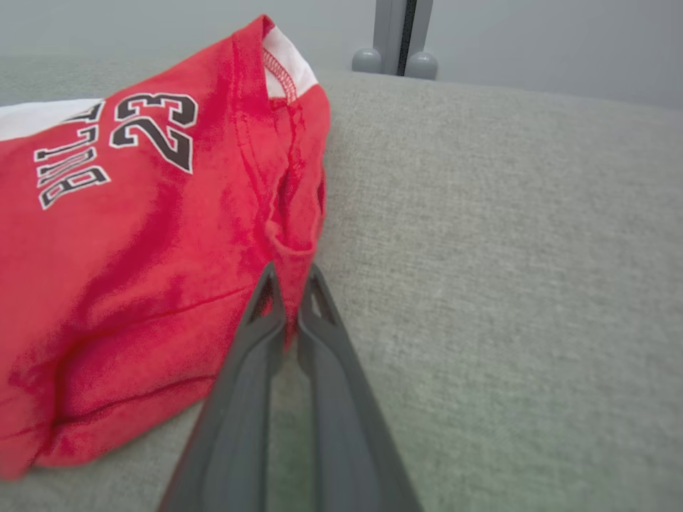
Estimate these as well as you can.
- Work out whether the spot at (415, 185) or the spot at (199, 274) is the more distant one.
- The farther one is the spot at (415, 185).
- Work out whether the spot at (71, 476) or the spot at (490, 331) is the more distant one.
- The farther one is the spot at (490, 331).
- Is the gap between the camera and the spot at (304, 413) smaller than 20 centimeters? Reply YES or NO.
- YES
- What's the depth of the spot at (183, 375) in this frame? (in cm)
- The spot at (183, 375) sits about 8.9 centimeters away.
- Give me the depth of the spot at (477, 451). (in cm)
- Around 8.9 centimeters.
